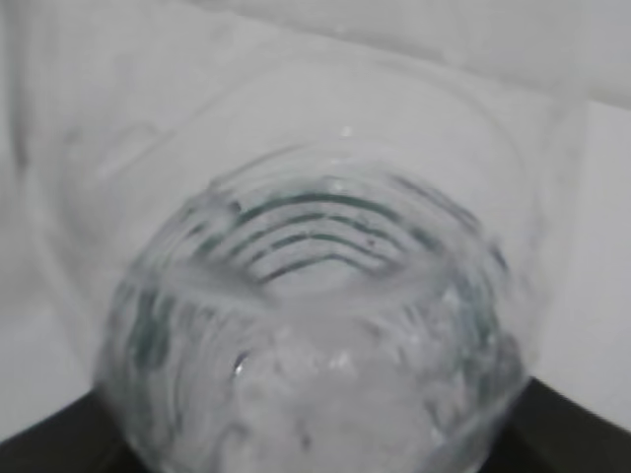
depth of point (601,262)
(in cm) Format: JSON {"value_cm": 28.8}
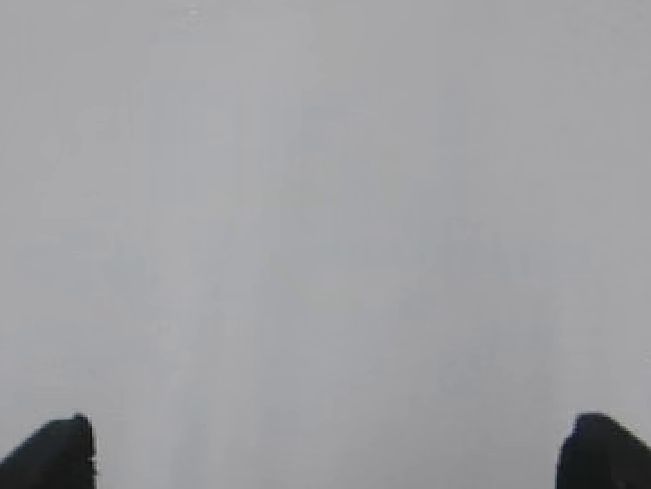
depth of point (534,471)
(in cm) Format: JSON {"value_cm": 32.3}
